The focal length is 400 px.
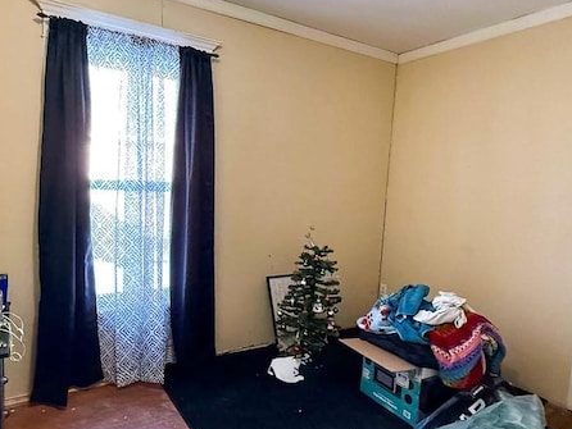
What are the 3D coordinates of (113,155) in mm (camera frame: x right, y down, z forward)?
(-1052, -355, 2372)

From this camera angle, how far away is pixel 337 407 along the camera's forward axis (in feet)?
7.91

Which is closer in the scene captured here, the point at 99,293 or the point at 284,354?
the point at 99,293

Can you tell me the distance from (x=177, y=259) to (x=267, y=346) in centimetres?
112

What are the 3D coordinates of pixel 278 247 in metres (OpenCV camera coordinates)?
(-0.06, 0.28, 3.20)

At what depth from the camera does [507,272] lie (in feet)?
9.54

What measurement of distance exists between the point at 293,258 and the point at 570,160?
6.51 feet

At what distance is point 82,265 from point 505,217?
2.86 meters

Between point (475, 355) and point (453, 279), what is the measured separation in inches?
44.8

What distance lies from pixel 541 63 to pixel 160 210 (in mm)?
2695

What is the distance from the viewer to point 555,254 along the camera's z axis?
2666mm

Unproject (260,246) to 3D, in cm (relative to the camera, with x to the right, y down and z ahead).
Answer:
(-20, 26, 311)

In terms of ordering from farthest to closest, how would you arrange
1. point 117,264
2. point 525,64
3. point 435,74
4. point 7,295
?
1. point 435,74
2. point 525,64
3. point 117,264
4. point 7,295

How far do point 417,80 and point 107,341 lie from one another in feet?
10.6

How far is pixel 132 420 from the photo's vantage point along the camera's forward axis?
2118 millimetres

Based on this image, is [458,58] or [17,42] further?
[458,58]

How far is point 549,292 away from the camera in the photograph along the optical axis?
2688 mm

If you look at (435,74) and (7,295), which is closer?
(7,295)

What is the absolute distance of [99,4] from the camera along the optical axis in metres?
2.32

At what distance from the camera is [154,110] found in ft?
8.21

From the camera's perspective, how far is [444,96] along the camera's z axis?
334 centimetres

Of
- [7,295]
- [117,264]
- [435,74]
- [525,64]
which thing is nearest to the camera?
[7,295]

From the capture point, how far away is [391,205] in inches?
148
